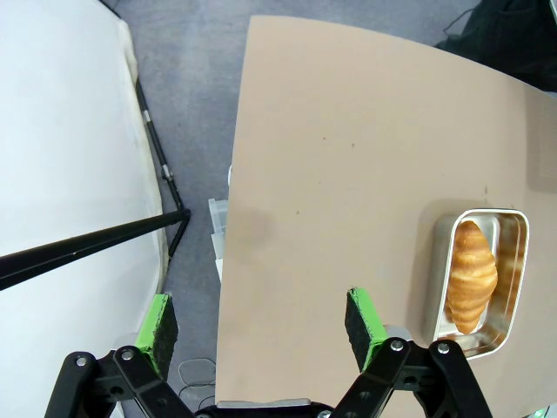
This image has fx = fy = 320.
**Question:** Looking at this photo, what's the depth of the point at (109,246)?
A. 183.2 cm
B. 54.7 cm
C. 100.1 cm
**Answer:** B

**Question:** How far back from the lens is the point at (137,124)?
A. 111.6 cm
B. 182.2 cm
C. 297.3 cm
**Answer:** A

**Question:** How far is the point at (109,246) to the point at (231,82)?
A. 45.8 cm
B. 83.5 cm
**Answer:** B

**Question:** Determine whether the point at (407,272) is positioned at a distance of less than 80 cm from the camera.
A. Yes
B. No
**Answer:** A

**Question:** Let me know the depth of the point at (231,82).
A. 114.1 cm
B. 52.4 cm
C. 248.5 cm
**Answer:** A

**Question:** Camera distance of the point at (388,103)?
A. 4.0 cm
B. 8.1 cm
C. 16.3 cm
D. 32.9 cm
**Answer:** D

